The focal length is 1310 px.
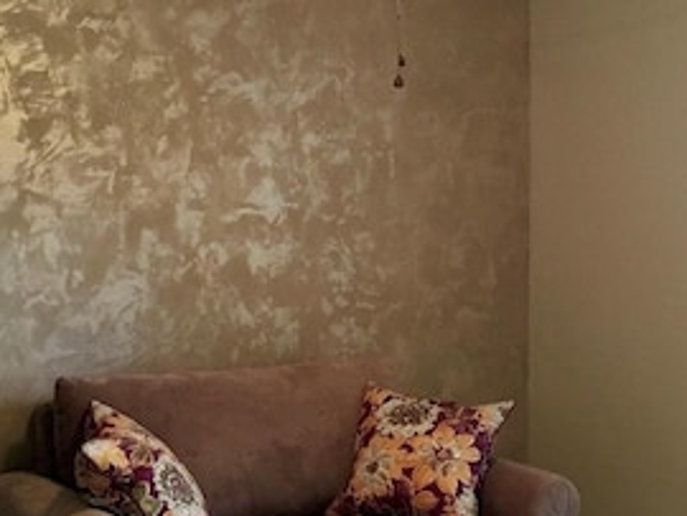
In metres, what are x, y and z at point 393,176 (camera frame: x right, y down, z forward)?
(0.19, -0.31, 4.90)

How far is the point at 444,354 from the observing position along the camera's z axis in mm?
5048

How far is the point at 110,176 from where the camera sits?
14.2 ft

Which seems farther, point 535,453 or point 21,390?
point 535,453

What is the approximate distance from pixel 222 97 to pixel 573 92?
139 cm

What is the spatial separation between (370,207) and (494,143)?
0.63 meters

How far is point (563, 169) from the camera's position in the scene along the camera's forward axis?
506cm

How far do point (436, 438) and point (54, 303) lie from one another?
4.28 ft

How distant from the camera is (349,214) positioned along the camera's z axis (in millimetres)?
4814

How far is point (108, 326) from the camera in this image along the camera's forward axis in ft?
14.3

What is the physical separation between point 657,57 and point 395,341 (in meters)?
1.42

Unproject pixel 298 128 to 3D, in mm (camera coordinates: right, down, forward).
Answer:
(-160, -467, 4689)

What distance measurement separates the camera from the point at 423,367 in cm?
502

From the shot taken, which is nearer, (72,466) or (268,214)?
(72,466)

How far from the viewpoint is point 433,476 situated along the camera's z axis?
397 centimetres

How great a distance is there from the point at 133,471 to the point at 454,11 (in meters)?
2.35

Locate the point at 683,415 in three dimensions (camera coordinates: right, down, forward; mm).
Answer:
(1183, 548, 4574)

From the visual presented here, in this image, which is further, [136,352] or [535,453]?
[535,453]

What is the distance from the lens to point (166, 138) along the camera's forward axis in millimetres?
4419

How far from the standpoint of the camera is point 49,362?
426cm

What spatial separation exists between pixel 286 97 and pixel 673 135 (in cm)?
137
